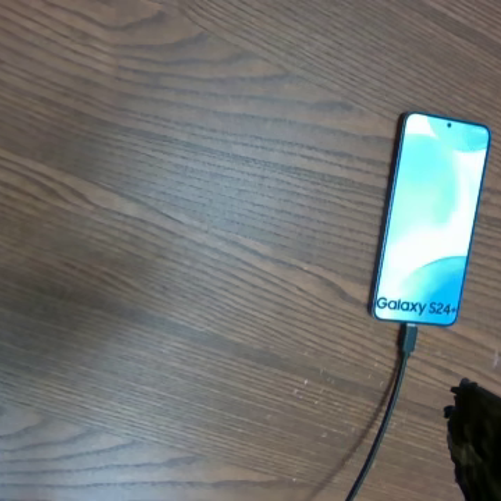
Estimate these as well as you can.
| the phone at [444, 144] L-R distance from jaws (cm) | right: 17.7 |
